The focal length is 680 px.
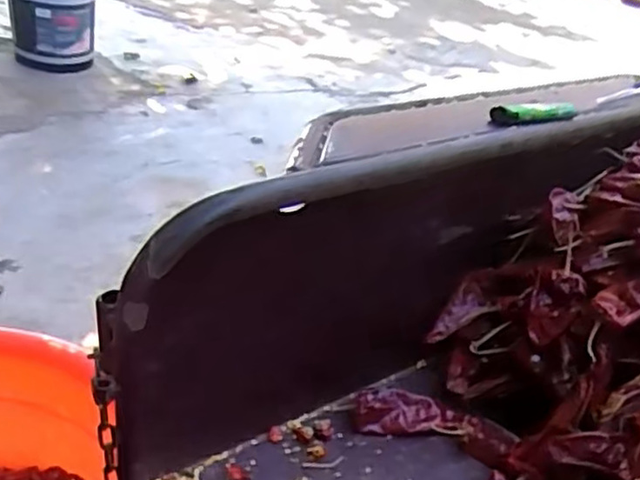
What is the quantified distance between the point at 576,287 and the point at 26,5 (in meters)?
2.241

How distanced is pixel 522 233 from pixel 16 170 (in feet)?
5.006

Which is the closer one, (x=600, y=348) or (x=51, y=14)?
(x=600, y=348)

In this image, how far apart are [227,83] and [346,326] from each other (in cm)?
219.0

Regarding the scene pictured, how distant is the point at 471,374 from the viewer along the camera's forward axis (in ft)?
1.911

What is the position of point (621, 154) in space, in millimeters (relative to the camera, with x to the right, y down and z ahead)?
(265, -74, 605)

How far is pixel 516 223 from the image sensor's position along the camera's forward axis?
0.597 m

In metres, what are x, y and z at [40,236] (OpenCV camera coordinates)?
(-0.630, -0.006, 1.546)

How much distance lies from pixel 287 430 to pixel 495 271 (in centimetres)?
22.8

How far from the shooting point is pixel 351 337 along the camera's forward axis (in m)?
0.583

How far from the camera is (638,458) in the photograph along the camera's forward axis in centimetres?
45.1

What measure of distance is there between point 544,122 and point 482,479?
0.950 ft

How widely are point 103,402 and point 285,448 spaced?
0.175 meters

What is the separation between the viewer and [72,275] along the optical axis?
4.679ft

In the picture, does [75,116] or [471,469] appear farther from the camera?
[75,116]

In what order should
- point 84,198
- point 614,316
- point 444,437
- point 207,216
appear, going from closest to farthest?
point 207,216, point 614,316, point 444,437, point 84,198

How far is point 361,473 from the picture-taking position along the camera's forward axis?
505 millimetres

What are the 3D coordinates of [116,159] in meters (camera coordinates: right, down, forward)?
(-0.562, -0.219, 1.917)

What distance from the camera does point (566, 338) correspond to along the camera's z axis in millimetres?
525

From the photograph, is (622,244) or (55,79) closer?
(622,244)

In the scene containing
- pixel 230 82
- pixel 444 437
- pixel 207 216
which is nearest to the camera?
pixel 207 216

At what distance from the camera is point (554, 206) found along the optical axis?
0.565 meters

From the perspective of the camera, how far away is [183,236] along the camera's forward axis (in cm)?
37.1
